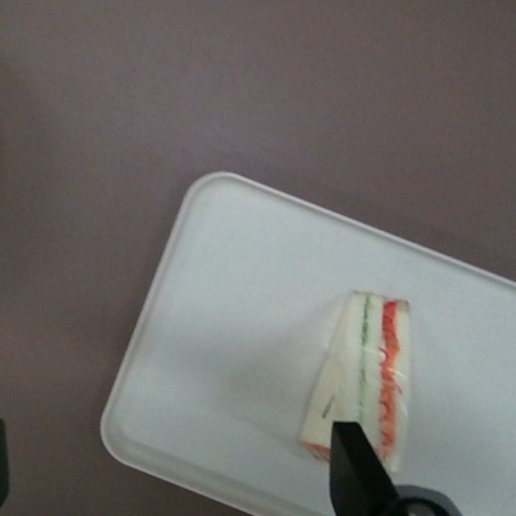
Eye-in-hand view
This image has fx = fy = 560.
Input: How far ahead, along the approach direction, is the cream tray @ [227, 285] from the gripper fingers?
Output: 0.307 meters.
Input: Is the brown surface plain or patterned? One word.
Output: Plain
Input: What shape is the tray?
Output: Rectangular with rounded corners
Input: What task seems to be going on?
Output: The gripper seems to be picking up or placing a sandwich on a tray.
Input: gripper axis vs the cream tray @ [227, 285]: inside 0.02 meters? True or false?
Output: False.
Input: Give me the depth of the sandwich @ [371, 379].
Output: 0.463 meters.
